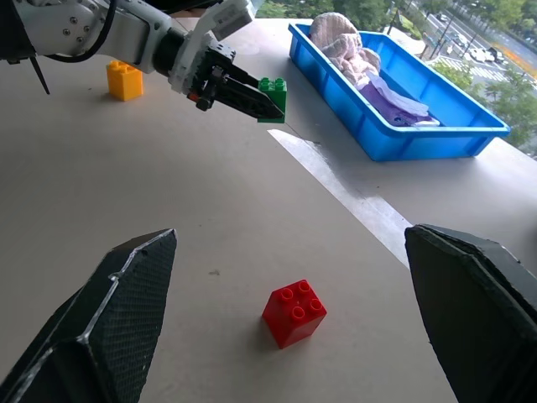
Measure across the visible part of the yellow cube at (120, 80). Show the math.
Actual size ≈ 4.1 cm
Edges: (108, 81), (142, 79)
Size in pixels = √((142 − 108)² + (81 − 79)²) = 34 px
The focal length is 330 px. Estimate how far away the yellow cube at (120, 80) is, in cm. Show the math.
Depth = focal length × actual size / size in pixels = 330 × 4.1 / 34 = 39.8 cm
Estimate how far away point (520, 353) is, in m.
0.059
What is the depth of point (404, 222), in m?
0.370
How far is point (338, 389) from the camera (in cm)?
22.7
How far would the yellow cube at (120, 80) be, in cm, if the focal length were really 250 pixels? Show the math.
Depth = focal length × actual size / size in pixels = 250 × 4.1 / 34 = 30.1 cm
